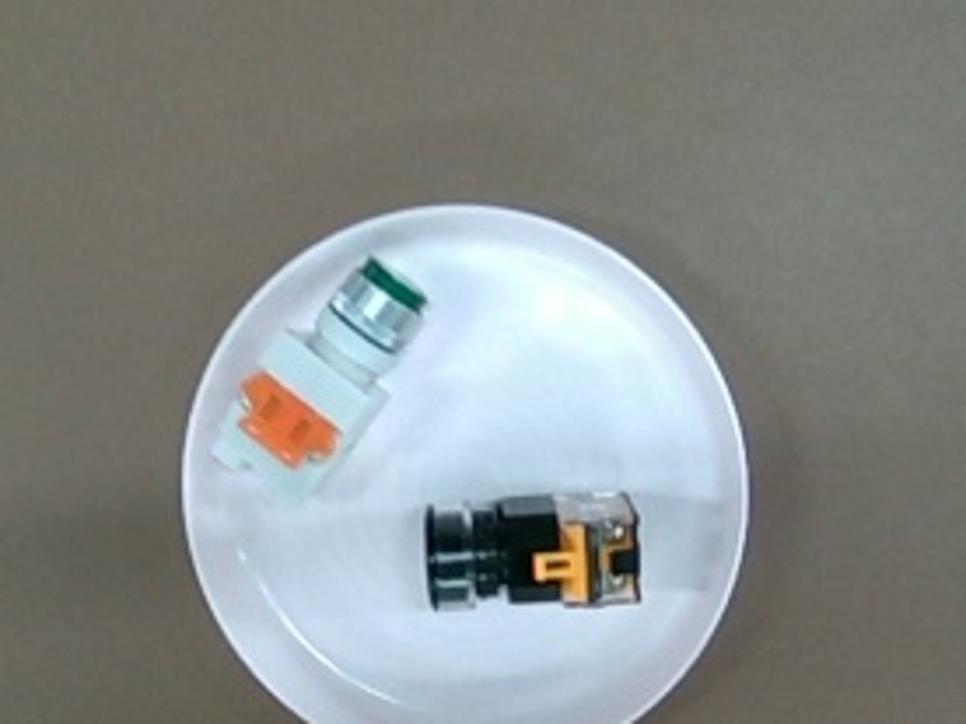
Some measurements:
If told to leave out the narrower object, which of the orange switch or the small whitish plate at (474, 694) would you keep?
the small whitish plate

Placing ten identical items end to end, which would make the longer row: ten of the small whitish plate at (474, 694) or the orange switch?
the small whitish plate

